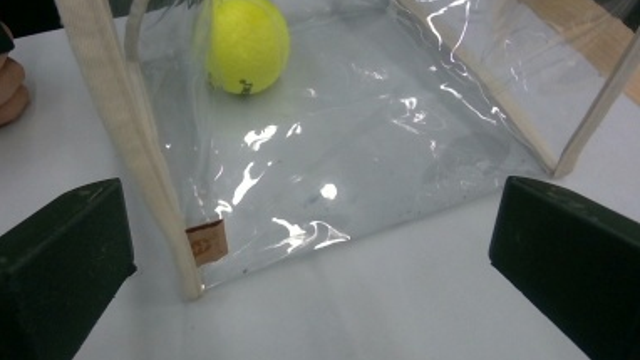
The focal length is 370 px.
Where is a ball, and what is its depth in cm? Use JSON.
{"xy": [248, 51], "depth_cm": 23.3}
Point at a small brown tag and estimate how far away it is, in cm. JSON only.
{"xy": [206, 235], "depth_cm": 16.4}
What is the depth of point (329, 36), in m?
0.313
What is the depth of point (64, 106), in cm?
27.2
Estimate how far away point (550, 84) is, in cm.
27.8
